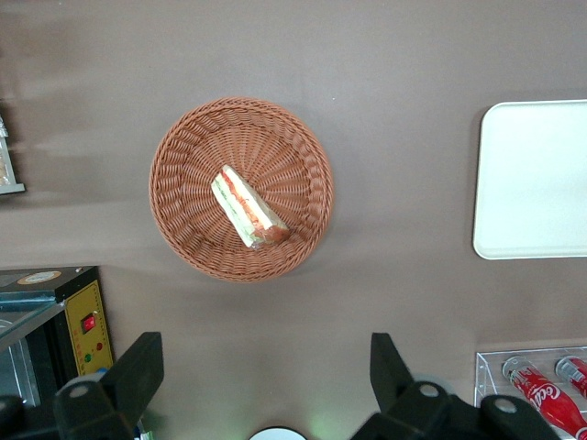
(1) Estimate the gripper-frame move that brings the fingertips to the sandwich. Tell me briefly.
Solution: 5.6 cm to the left, 1.5 cm up and 36.6 cm forward to reach the sandwich.
